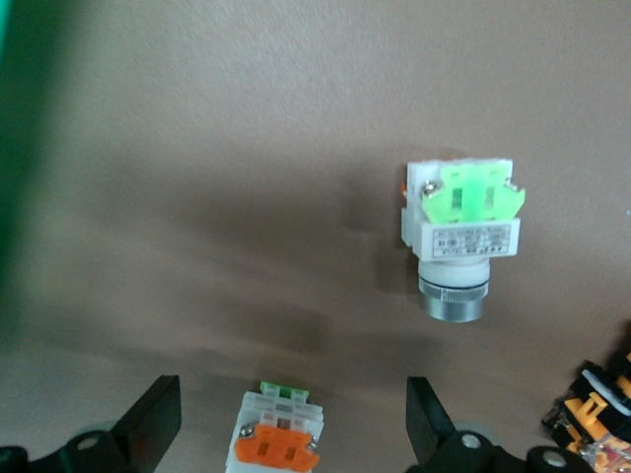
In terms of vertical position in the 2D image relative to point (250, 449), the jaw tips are further up.
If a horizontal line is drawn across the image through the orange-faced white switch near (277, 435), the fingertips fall above it.
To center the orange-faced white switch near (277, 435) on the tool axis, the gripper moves 0.8 centimeters left and 2.7 centimeters down.
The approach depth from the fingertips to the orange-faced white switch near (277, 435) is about 0.7 centimeters.
